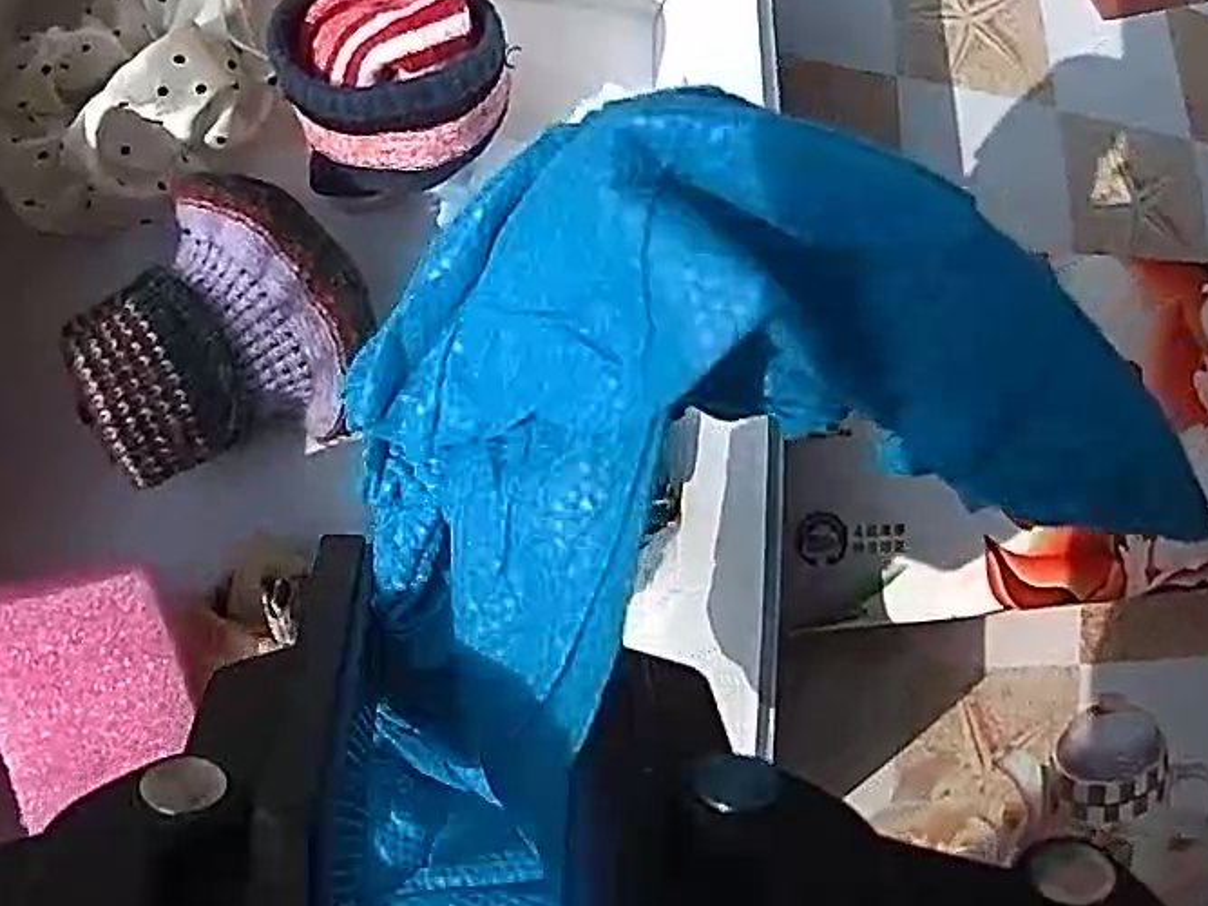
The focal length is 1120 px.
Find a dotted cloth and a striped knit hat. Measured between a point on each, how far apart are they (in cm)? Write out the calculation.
Dotted cloth: pixel (115, 89), depth ≈ 25.6 cm
Striped knit hat: pixel (390, 69), depth ≈ 26.1 cm
Difference across the image ≈ 6.6 cm
Depth difference = 26.1 - 25.6 = 0.5 cm
Total distance = √(difference across the image² + depth difference²) = √(6.6² + 0.5²) = 6.6 cm
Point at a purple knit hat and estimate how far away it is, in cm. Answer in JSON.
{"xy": [223, 343], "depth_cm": 25.2}
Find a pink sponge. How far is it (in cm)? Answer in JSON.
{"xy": [71, 687], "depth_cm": 20.7}
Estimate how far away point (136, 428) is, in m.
0.241
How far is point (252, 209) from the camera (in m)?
0.258
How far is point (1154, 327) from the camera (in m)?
0.252
